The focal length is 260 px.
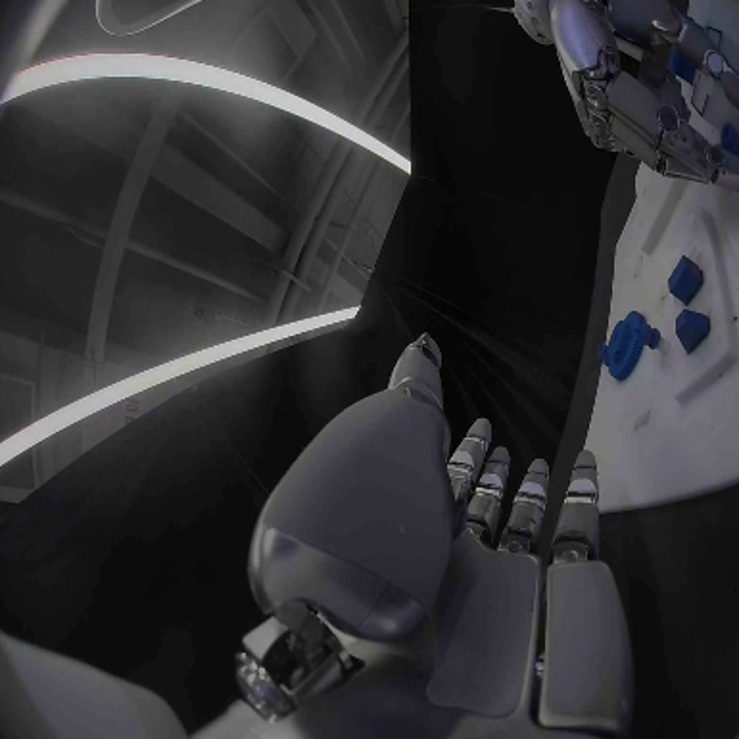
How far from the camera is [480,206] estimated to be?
45.94 inches

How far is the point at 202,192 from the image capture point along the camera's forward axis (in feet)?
4.865

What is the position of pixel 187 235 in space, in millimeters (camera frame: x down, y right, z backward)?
(-779, -1359, -1584)

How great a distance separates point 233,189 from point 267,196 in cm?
32.0

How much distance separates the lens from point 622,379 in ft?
0.502

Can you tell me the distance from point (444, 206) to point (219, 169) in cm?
161.8

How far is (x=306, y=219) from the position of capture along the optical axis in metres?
2.113

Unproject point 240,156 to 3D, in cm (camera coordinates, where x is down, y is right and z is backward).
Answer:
(-128.7, -101.6, -162.9)

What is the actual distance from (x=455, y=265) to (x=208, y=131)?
6.019ft

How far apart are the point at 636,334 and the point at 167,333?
2.546 metres

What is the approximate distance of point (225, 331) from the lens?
2.242 meters

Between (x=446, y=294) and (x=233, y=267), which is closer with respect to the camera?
(x=446, y=294)

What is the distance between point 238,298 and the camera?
87.15 inches

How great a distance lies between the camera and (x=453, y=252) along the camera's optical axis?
49.53 inches

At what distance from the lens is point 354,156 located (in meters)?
2.089

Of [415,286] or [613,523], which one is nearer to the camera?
[613,523]

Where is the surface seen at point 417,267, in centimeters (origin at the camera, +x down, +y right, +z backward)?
(-45.3, 25.9, -138.0)

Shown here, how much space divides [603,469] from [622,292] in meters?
0.179

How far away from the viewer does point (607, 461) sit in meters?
0.143

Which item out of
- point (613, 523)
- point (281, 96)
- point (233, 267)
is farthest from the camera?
point (233, 267)

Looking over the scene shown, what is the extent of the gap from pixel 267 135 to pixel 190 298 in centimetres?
121.0

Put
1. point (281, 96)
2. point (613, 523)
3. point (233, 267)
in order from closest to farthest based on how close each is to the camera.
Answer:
point (613, 523) → point (281, 96) → point (233, 267)
